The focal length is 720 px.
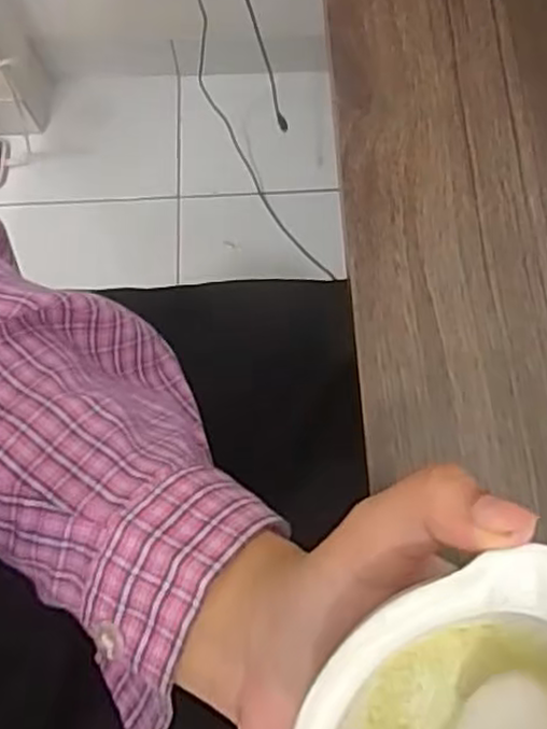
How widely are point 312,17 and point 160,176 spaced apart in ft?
1.087

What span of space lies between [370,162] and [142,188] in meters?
0.842

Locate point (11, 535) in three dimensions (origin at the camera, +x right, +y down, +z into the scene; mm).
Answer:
(-85, 52, 261)

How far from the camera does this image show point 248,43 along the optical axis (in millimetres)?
1023

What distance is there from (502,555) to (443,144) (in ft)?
0.537

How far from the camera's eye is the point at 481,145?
0.900 feet

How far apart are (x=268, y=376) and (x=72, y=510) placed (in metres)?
0.150

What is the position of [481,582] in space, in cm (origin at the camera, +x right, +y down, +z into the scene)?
(4.7, 4.6, 17.4)

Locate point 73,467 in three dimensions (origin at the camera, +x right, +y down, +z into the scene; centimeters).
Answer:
(-6.5, 3.1, 25.5)

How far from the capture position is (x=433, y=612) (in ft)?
0.578

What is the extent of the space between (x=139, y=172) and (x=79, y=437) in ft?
2.867

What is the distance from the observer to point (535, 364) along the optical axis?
10.18 inches

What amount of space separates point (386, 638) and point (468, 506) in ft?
0.110

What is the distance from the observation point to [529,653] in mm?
201

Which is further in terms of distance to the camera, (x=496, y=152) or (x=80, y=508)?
(x=496, y=152)

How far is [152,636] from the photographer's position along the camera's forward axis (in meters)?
0.236

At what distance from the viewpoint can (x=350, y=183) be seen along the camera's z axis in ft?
0.890

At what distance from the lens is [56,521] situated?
24.8cm

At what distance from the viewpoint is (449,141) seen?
27.5 centimetres
